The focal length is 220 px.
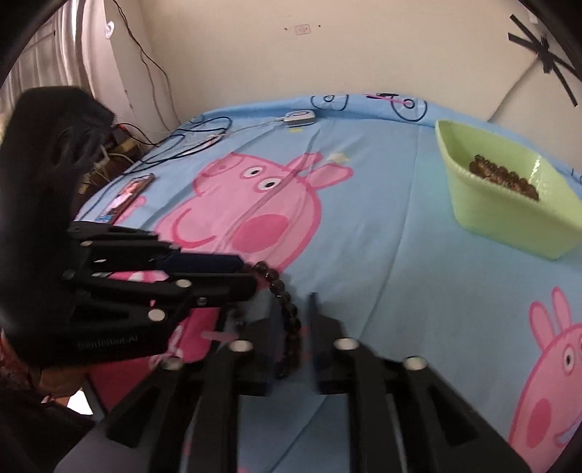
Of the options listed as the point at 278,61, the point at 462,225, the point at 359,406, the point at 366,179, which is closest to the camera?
the point at 359,406

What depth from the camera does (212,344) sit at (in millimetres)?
120

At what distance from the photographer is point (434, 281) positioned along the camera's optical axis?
12.0 cm

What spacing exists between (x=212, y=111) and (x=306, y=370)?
0.688 meters

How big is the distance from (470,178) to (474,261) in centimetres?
5.9

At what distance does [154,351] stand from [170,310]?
21mm

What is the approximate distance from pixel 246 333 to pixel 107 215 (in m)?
0.354

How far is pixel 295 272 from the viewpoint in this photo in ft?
0.479

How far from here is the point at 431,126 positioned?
295 mm

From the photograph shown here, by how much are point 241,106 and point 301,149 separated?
34.5cm

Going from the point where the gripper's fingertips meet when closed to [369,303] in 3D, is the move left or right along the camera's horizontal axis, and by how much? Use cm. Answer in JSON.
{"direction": "right", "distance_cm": 4.3}

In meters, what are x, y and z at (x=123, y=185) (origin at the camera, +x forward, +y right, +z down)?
(0.366, -0.364, -0.137)

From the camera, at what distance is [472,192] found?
110 mm

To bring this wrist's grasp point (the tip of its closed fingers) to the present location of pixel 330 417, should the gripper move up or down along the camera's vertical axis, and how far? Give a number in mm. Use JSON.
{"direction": "down", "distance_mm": 43}

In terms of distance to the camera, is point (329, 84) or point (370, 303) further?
point (329, 84)

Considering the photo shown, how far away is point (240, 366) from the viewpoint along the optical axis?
0.068m

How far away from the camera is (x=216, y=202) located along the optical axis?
22.7cm

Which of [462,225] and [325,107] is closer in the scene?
[462,225]

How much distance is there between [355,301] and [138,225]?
0.263 metres

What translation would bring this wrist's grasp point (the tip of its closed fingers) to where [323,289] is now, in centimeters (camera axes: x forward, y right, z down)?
(0.4, 1.8, -1.2)

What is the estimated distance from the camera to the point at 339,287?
132mm

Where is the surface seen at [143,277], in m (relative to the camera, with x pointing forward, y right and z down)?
(0.169, -0.135, 0.025)

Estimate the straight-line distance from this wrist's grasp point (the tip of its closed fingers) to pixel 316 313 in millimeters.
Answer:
33

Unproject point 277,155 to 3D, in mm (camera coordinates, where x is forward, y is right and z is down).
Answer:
(281, -21, -125)

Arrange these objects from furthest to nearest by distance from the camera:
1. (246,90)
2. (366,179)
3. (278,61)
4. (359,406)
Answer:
(246,90) > (278,61) > (366,179) > (359,406)

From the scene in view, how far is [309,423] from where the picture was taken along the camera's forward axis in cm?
8.3
